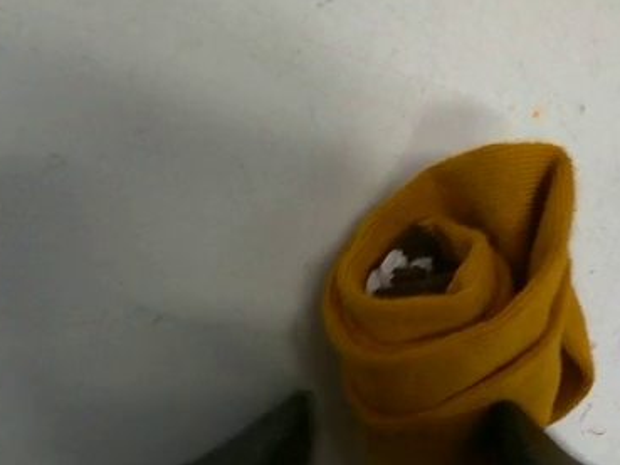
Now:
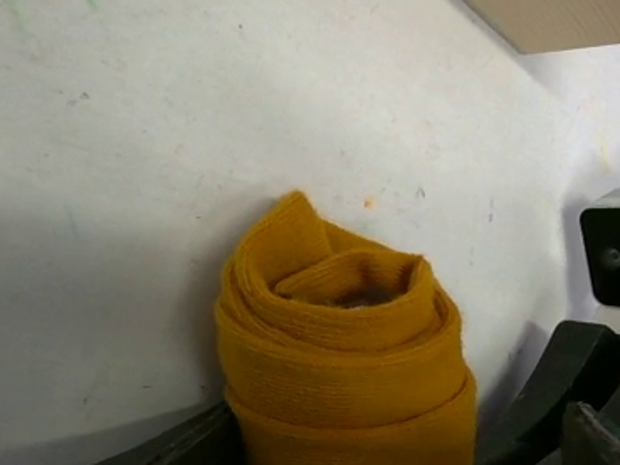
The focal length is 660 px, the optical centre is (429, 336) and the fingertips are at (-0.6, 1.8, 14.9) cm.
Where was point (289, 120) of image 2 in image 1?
[481, 30]
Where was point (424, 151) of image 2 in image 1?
[587, 68]
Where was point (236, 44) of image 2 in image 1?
out of view
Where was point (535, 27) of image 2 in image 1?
out of view
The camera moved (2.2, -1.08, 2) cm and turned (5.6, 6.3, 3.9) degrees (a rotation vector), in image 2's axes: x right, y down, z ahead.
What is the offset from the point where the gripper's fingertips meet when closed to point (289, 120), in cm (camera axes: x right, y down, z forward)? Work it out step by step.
Match in image 1: (481, 30)
Lens distortion: small
Without the rotation = (481, 30) rotated by (-5.6, -6.3, -3.9) degrees = (390, 105)
Disparity in x = 390 - 289 = 101 px
Pixels from centre = 390 - 429 = -39 px
Depth = (focal length * move right - pixels from centre * move ahead) / disparity = (660 * 2.2 - (-39) * 2) / 101 = (1452 - (-78)) / 101 = 1530 / 101 = 15.1 cm
Right of the camera = (x - centre x) * depth / focal length = (289 - 429) * 15.1 / 660 = -3.2 cm
Down from the camera = (y - centre y) * depth / focal length = (120 - 336) * 15.1 / 660 = -4.9 cm
Offset = (right, down, depth) - fingertips = (-3.2, -4.9, 15.1) - (-0.6, 1.8, 14.9) = (-2.6, -6.7, 0.2) cm
Between the fingers? no
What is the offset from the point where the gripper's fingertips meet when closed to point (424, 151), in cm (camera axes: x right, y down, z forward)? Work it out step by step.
Match in image 1: (587, 68)
Lens distortion: small
Without the rotation = (587, 68) rotated by (-5.6, -6.3, -3.9) degrees = (493, 137)
Disparity in x = 493 - 424 = 69 px
Pixels from centre = 493 - 429 = 64 px
Depth = (focal length * move right - pixels from centre * move ahead) / disparity = (660 * 2.2 - 64 * 2) / 69 = (1452 - 128) / 69 = 1324 / 69 = 19.2 cm
Right of the camera = (x - centre x) * depth / focal length = (424 - 429) * 19.2 / 660 = -0.1 cm
Down from the camera = (y - centre y) * depth / focal length = (151 - 336) * 19.2 / 660 = -5.4 cm
Offset = (right, down, depth) - fingertips = (-0.1, -5.4, 19.2) - (-0.6, 1.8, 14.9) = (0.5, -7.2, 4.3) cm
Between the fingers? no
